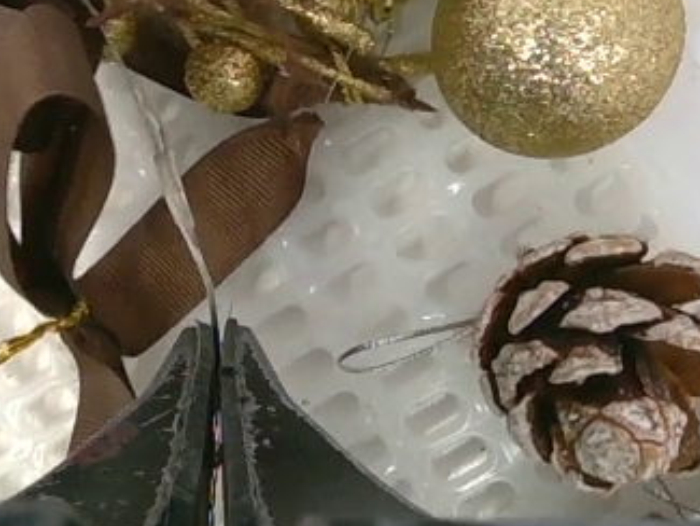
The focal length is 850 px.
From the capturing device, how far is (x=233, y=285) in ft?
0.522

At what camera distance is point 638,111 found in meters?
0.134

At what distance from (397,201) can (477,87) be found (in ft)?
0.103

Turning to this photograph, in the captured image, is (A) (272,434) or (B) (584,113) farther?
(B) (584,113)

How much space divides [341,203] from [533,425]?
2.05 inches

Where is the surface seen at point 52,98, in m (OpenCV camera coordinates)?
(-0.042, -0.023, 0.115)

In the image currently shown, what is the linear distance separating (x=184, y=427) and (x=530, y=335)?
0.059m

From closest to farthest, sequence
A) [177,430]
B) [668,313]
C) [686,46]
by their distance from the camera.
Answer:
1. [177,430]
2. [668,313]
3. [686,46]

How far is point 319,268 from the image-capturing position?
15.9 centimetres

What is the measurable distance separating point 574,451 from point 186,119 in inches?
3.44

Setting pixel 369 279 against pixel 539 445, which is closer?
pixel 539 445

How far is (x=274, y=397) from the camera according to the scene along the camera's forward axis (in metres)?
0.108

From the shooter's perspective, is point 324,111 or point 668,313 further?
point 324,111

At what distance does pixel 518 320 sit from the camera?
0.131m

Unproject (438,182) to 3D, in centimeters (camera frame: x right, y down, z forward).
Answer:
(1.6, -1.5, 15.8)

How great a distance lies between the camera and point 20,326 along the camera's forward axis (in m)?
0.159

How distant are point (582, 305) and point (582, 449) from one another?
0.068ft

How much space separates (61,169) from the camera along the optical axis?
0.129m

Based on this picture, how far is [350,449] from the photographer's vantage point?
6.35 inches

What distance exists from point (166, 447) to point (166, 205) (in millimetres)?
67

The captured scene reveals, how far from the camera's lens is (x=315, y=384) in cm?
16.1

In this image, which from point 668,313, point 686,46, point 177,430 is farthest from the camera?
point 686,46

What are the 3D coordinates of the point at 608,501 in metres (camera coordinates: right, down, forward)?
(0.046, 0.043, 0.160)
